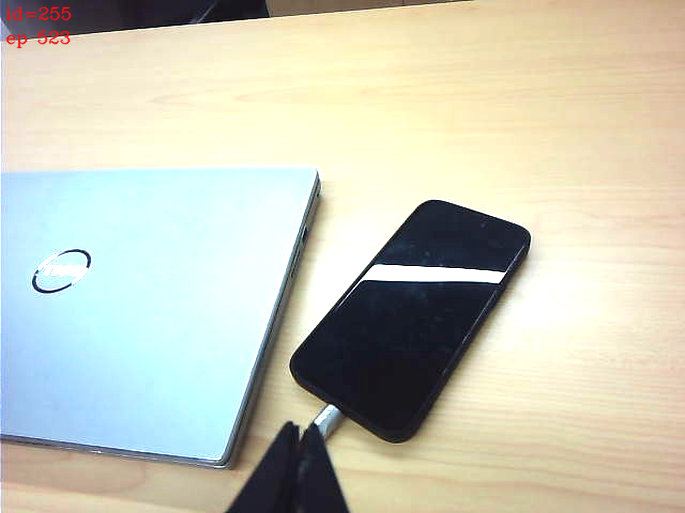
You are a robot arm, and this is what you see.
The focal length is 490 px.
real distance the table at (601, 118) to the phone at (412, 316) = 26 cm
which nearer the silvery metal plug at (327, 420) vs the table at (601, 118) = The silvery metal plug
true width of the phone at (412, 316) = 8 cm
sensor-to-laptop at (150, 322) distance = 30 cm
